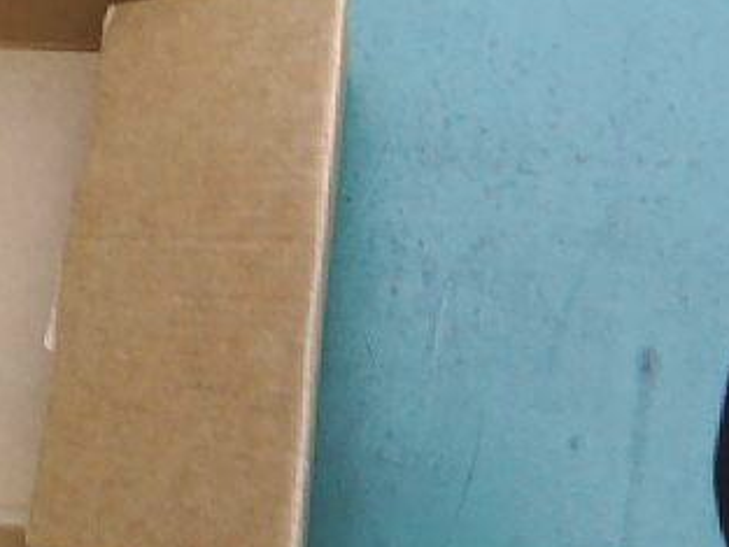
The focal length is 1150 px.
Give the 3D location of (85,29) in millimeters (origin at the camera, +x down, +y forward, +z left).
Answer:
(-91, 421, 105)

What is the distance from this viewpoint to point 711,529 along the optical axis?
405 mm

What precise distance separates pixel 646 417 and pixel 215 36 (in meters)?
0.196

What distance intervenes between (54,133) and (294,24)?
14.3 centimetres

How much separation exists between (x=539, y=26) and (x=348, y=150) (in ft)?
0.289

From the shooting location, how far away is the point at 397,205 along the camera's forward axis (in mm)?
426

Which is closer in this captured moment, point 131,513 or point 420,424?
point 131,513

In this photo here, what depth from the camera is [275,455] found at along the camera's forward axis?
30.8 cm

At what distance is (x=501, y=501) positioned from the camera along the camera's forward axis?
40.7cm

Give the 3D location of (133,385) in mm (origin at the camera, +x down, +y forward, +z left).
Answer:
(33, 342, 68)

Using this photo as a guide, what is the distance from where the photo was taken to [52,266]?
0.423 m

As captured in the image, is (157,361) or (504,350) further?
(504,350)

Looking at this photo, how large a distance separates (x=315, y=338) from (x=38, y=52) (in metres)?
0.199

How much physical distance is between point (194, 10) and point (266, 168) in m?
0.066

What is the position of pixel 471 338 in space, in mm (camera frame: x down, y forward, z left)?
(22, 417, -37)

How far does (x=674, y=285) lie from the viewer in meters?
0.419

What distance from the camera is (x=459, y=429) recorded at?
412mm

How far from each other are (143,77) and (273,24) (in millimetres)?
54

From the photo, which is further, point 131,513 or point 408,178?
point 408,178

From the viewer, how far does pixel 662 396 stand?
1.354 feet

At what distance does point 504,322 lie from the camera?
0.418m
